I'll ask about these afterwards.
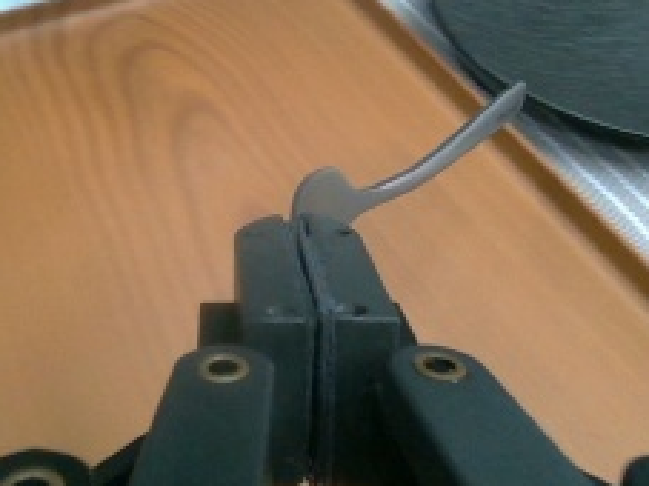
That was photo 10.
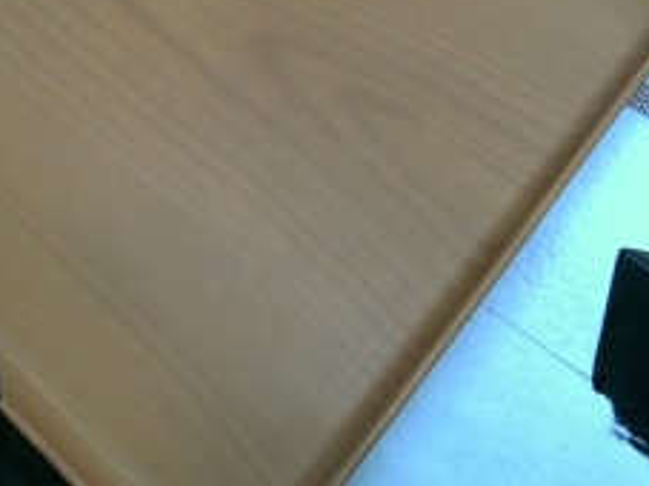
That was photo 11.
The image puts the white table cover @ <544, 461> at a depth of 17.1 centimetres.
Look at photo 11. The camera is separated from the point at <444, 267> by 18.8 centimetres.
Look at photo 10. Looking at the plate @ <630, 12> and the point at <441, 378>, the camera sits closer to the point at <441, 378>.
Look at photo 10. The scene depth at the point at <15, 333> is 21.6 centimetres.
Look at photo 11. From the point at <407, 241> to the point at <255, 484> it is 8.1 centimetres.
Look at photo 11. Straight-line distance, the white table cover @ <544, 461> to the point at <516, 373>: 2.3 centimetres.
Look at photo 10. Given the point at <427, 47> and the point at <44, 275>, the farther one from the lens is the point at <427, 47>.
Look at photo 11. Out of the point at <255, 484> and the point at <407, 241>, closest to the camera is the point at <255, 484>.
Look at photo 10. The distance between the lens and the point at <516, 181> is 28.5 centimetres.
